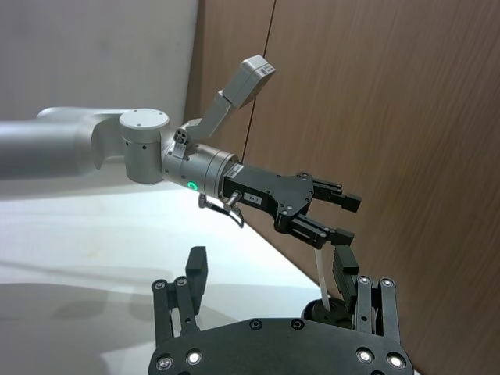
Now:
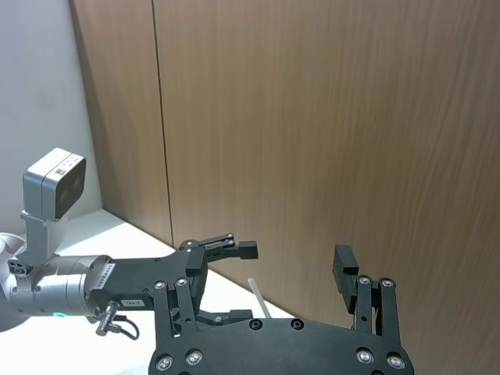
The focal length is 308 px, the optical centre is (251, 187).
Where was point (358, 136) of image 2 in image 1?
[458, 126]
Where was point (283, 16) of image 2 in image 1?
out of view
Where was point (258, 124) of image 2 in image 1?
[352, 102]
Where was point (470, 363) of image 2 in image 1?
out of view
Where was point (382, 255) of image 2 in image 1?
[449, 254]
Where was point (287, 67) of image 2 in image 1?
[399, 48]
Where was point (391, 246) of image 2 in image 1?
[463, 247]
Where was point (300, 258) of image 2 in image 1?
[357, 242]
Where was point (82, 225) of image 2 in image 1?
hidden
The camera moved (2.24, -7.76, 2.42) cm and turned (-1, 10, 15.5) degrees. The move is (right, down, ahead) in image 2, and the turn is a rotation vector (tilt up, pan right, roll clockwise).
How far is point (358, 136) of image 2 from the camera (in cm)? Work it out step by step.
Same point in image 1: (458, 126)
Lens distortion: small
With the camera's turn undone = (458, 126) rotated by (1, -10, -15.5) degrees = (367, 84)
Parallax in y = 84 - 136 = -52 px
Pixels from centre = 84 - 187 = -103 px
Depth = (focal length * move down - pixels from centre * move ahead) / parallax = (308 * (-7.76) - (-103) * 2.42) / (-52) = (-2390.08 - (-249.26)) / (-52) = -2140.82 / (-52) = 41.2 cm
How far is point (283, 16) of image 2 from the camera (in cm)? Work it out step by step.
Same point in image 1: out of view, so can't triangulate
Depth ~ 42.4 cm
